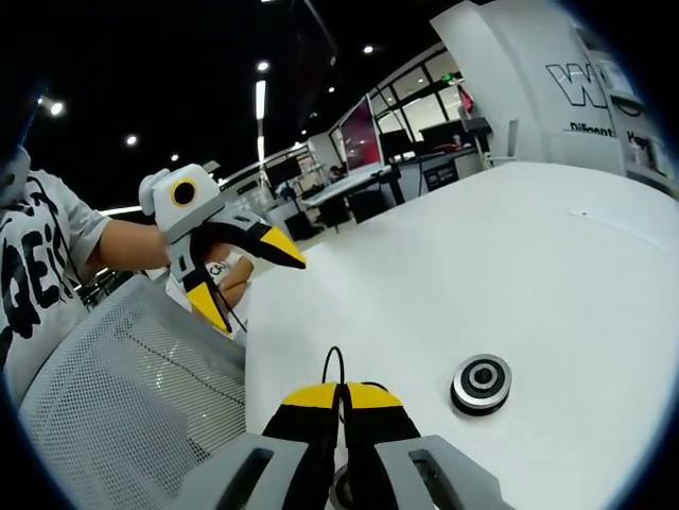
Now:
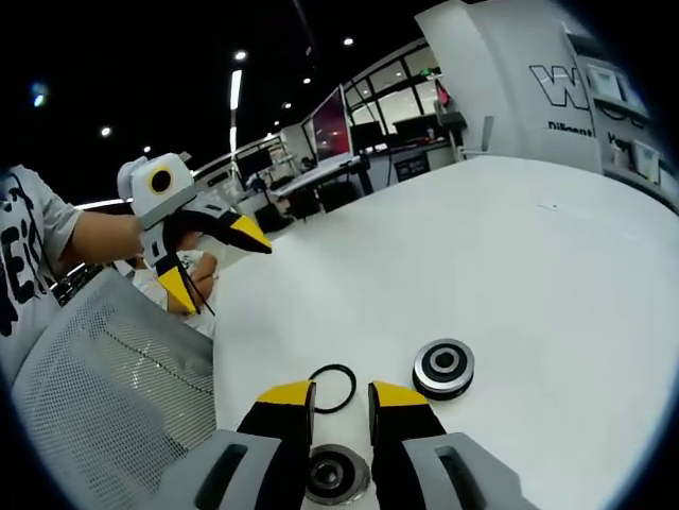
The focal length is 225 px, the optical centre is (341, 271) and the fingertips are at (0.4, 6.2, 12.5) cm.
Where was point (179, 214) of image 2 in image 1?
[206, 225]
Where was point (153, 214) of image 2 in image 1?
[178, 227]
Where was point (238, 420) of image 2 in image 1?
[263, 423]
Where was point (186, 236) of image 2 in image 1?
[214, 248]
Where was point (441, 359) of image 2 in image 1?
[480, 375]
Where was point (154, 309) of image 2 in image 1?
[182, 315]
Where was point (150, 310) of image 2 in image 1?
[178, 317]
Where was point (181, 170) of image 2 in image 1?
[206, 182]
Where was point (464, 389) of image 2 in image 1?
[501, 405]
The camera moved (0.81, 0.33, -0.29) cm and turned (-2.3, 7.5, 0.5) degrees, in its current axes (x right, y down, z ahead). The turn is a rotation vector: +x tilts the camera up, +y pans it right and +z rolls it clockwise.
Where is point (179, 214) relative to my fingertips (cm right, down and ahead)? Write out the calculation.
In image 1: (206, 225)
Lens distortion: too large to triangulate
Depth by eye ≈ 19.7 cm
Right of the camera ≈ -18.0 cm
Down from the camera ≈ -6.4 cm
From the fingertips = (right, down, depth) − fingertips = (-18.0, -6.4, 19.7) − (0.4, 6.2, 12.5) = (-18.4, -12.6, 7.2) cm
Between the fingers? no
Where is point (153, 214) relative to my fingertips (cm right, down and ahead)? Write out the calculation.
In image 1: (178, 227)
Lens distortion: too large to triangulate
Depth by eye ≈ 16.8 cm
Right of the camera ≈ -19.7 cm
Down from the camera ≈ -6.0 cm
From the fingertips = (right, down, depth) − fingertips = (-19.7, -6.0, 16.8) − (0.4, 6.2, 12.5) = (-20.1, -12.2, 4.3) cm
Between the fingers? no
